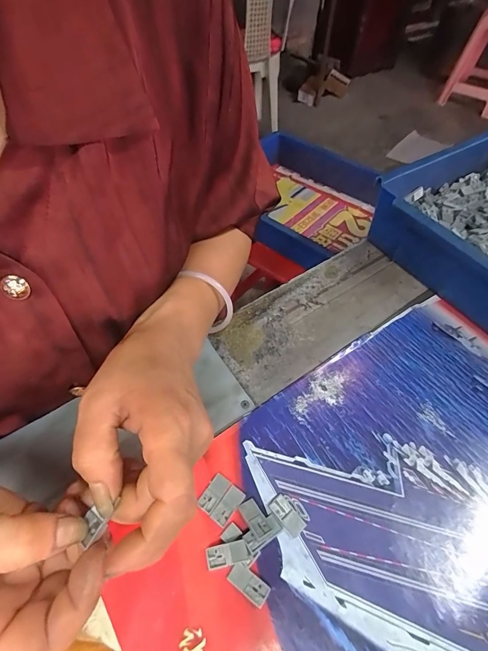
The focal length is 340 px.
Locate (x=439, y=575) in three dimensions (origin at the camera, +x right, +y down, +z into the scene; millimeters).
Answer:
(136, 173, 237)

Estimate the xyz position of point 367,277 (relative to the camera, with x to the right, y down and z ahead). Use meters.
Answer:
(0.146, -0.056, 0.405)

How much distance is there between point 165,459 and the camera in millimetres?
158

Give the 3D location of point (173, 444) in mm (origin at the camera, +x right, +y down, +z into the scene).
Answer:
(-34, 57, 162)

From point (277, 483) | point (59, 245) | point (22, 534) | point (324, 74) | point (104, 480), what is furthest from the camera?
point (324, 74)

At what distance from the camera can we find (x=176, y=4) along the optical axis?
0.183 meters

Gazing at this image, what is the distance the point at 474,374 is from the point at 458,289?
0.288 ft

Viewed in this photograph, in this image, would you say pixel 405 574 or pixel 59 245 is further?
pixel 405 574

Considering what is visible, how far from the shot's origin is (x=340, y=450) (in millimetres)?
286

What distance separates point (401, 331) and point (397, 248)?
0.332 feet

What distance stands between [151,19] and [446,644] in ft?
1.336

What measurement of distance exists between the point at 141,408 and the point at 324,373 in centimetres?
20.0

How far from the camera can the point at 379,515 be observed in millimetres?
259

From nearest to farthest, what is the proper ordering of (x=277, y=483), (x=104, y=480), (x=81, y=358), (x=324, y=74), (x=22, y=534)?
(x=22, y=534), (x=104, y=480), (x=81, y=358), (x=277, y=483), (x=324, y=74)

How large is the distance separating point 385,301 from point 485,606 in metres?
0.264

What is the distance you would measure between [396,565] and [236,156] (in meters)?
0.338

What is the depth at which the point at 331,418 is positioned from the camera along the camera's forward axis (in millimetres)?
301

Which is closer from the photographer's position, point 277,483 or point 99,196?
point 99,196

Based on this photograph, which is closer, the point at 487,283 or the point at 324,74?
the point at 487,283

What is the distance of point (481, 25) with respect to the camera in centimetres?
197.9

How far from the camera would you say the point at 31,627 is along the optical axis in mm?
153

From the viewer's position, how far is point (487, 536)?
0.832ft

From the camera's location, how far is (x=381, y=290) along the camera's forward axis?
394 mm
